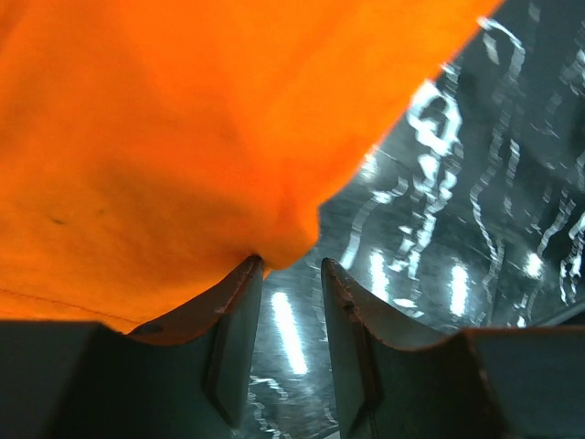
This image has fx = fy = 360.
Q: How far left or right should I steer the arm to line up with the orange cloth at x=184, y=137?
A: 3.5 cm left to line up with the orange cloth at x=184, y=137.
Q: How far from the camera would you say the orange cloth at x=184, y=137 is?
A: Estimated at 11.9 cm.
